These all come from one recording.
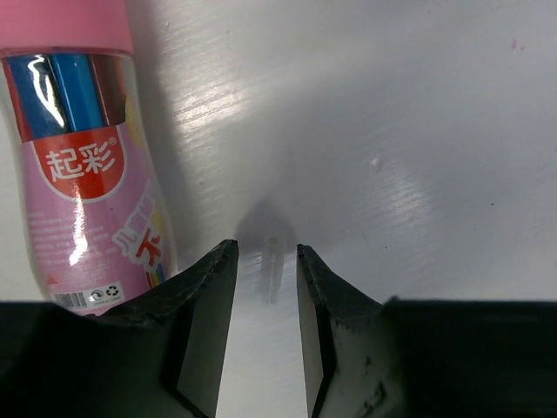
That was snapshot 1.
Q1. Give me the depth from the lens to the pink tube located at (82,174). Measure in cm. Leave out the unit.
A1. 10.4

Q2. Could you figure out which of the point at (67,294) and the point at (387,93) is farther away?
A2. point at (387,93)

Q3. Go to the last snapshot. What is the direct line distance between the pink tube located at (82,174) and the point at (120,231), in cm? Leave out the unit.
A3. 2.1

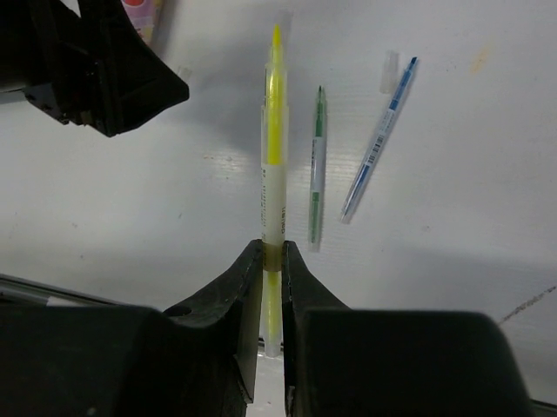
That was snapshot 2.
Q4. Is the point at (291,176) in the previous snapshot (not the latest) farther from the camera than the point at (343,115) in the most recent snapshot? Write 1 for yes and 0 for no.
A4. 0

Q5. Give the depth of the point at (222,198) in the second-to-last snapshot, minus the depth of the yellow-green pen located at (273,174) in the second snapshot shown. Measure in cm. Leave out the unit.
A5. 2.5

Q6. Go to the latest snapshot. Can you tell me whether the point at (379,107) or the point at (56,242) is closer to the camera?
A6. point at (379,107)

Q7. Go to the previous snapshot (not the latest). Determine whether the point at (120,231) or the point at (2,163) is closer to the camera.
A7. point at (120,231)

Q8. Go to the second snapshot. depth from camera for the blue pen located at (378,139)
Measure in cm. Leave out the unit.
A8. 28.0

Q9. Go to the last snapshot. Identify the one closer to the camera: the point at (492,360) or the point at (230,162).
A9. point at (492,360)

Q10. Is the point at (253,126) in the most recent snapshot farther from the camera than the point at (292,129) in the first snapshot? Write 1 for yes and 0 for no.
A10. 1

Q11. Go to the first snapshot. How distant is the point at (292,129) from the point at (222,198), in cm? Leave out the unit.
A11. 4.2

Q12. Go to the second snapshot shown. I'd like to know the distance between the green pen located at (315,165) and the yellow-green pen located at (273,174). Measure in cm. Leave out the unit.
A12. 18.2

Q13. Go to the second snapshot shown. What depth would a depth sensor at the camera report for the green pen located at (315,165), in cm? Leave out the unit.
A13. 30.3

